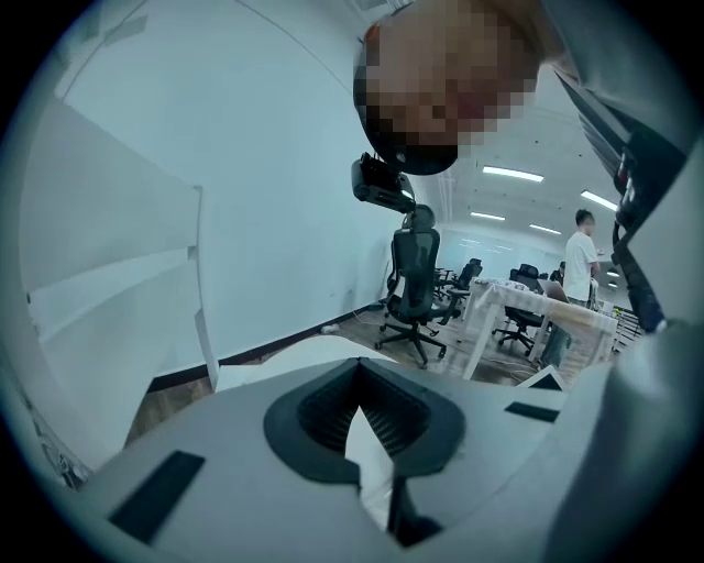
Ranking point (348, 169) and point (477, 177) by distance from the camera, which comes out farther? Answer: point (477, 177)
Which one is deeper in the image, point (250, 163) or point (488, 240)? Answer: point (488, 240)
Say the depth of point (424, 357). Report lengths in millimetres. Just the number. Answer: 1083
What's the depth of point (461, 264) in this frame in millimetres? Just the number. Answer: 5598
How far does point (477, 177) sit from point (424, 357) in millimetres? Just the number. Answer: 5265
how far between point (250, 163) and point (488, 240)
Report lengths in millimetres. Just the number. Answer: 6910
